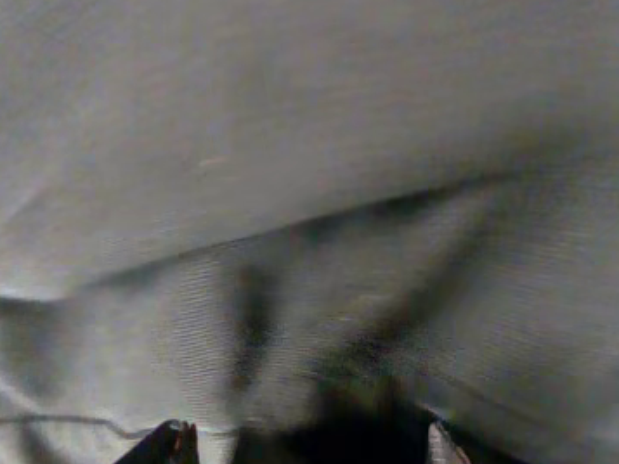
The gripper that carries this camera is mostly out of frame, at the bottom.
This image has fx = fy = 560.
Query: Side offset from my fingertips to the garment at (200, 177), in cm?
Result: 2.2 centimetres to the left
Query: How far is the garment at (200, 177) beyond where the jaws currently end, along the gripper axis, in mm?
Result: 32 millimetres
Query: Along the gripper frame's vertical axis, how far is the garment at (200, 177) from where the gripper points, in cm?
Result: 3.7 centimetres up
